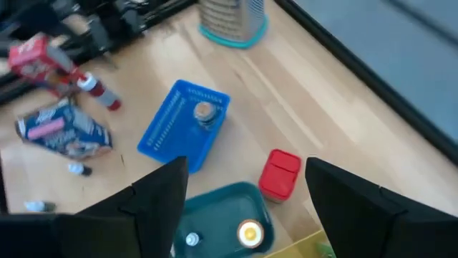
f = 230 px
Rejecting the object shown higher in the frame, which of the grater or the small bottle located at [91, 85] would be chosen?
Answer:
the small bottle
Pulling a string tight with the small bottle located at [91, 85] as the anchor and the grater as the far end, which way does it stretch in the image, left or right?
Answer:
right
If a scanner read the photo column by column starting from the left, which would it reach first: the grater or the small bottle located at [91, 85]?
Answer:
the small bottle
